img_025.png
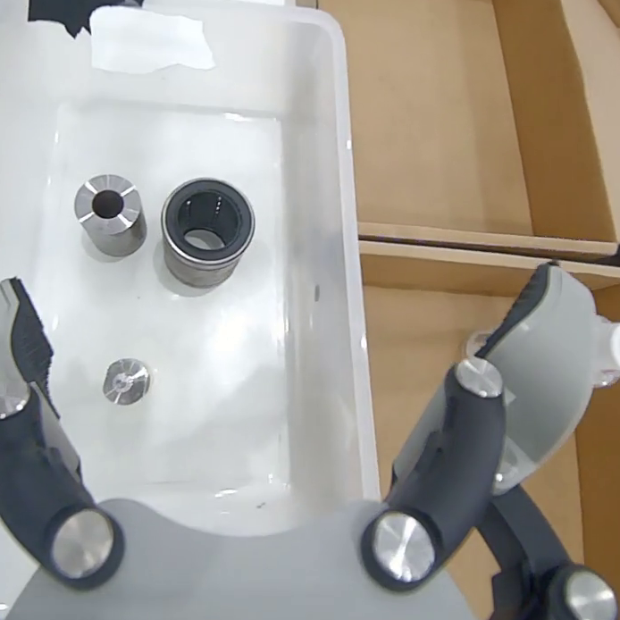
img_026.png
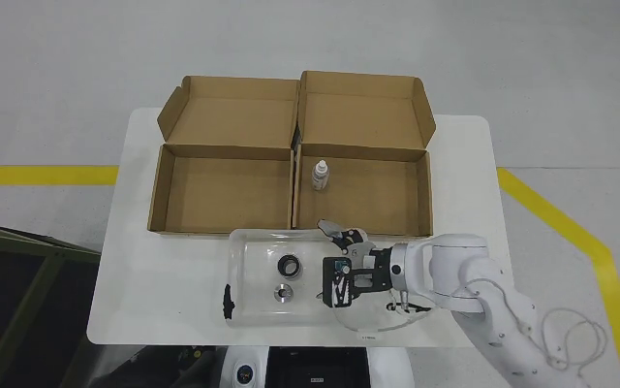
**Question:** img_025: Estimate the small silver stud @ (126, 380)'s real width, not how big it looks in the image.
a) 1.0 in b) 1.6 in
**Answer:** a

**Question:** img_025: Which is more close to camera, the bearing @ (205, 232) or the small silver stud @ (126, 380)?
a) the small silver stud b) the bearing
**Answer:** a

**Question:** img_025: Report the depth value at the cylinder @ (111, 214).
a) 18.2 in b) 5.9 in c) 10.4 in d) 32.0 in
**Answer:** c

